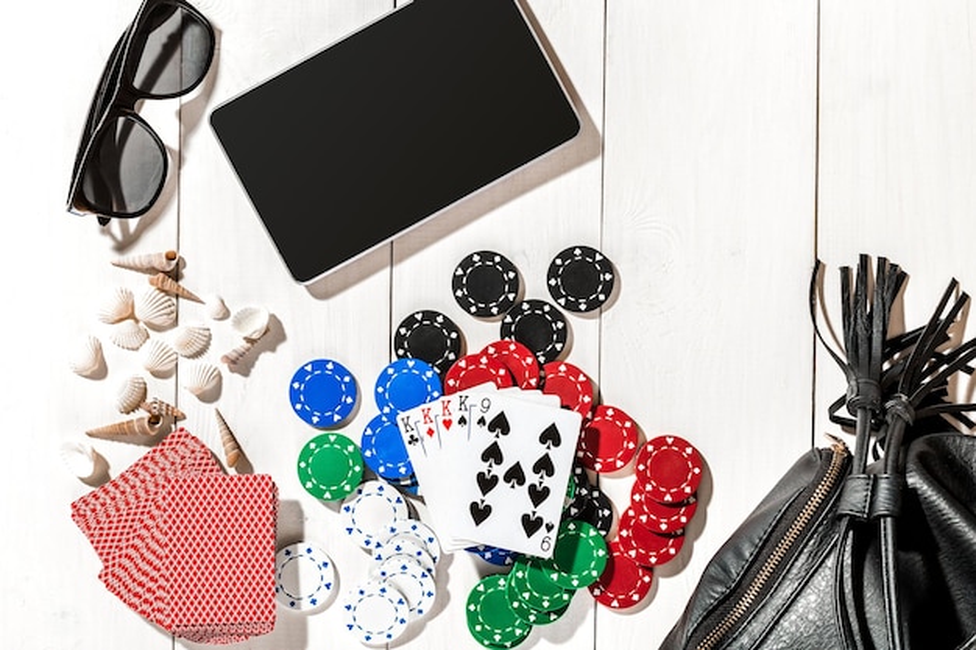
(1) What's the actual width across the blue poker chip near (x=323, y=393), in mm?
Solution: Looks like 40 millimeters.
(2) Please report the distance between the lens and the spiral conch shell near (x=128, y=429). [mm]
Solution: It's roughly 925 millimeters from the lens.
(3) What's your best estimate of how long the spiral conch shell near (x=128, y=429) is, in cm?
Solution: I'd guess 4 centimeters.
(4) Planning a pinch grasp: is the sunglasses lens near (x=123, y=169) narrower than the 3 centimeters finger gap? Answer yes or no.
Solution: No
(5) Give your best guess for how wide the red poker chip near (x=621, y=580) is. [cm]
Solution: Just about 3 centimeters.
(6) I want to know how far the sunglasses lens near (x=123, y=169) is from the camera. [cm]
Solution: I'd say 92 centimeters.
